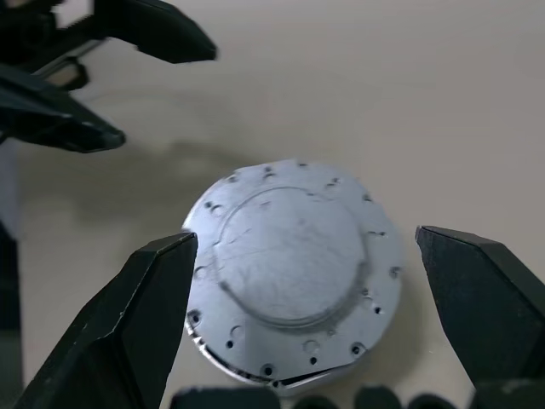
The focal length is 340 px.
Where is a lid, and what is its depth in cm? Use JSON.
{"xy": [294, 256], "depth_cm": 13.0}
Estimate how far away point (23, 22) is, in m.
0.147
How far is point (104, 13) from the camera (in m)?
0.164
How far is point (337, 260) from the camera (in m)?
0.128
